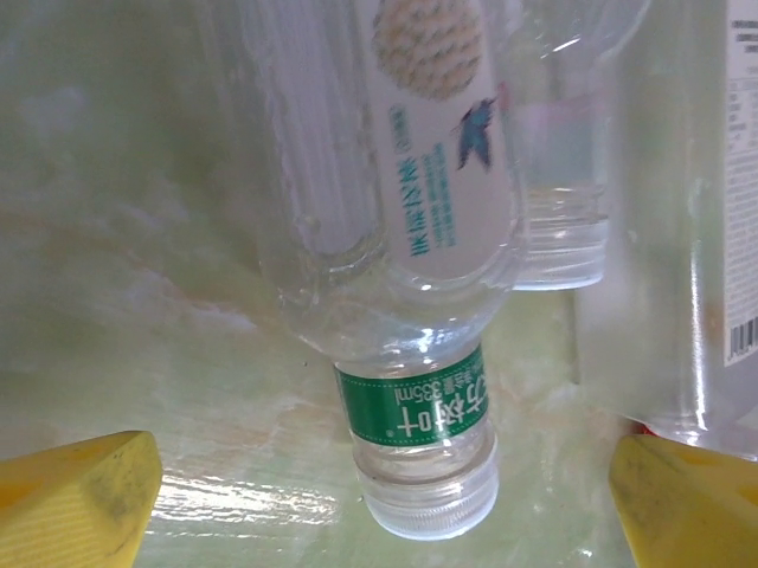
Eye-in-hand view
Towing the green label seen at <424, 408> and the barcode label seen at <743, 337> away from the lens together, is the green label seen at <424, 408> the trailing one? yes
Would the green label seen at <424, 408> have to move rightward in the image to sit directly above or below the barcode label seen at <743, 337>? yes
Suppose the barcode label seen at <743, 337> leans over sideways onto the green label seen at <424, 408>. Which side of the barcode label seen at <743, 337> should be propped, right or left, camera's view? left
